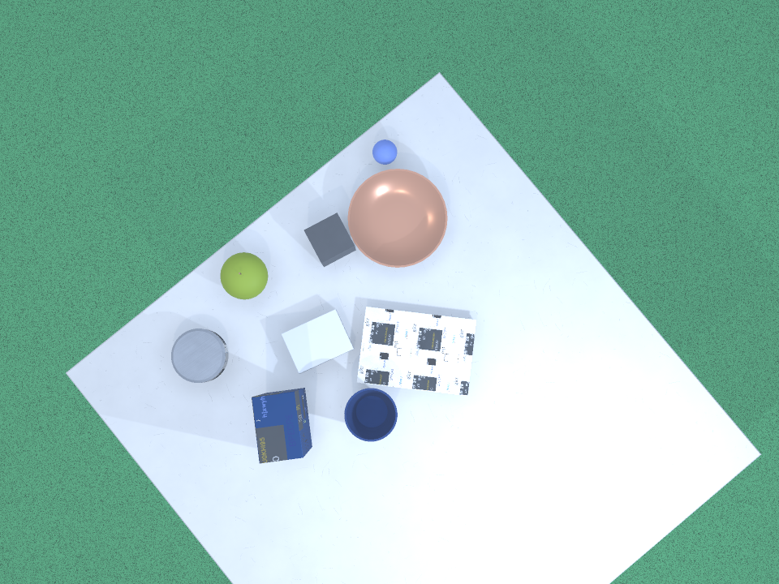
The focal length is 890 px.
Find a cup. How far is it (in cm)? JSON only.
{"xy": [371, 414], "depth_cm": 140.4}
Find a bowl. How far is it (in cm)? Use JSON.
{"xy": [398, 217], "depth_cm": 142.7}
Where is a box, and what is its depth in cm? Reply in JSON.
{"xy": [281, 425], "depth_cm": 125.2}
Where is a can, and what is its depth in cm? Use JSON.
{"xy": [200, 355], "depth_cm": 137.9}
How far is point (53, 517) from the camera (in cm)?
199.7
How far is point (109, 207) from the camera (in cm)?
205.0
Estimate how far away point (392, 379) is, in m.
1.395
